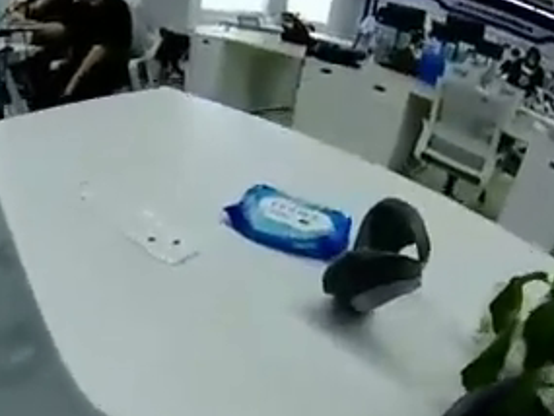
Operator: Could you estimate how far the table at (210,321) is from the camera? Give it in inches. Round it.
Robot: 16
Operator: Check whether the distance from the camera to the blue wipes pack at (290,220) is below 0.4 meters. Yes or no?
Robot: no
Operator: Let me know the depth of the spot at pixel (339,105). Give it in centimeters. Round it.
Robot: 279
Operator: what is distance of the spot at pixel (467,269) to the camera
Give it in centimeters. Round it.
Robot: 63
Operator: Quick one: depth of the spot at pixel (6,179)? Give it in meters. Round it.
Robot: 0.61
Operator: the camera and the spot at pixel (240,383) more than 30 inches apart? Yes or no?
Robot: no
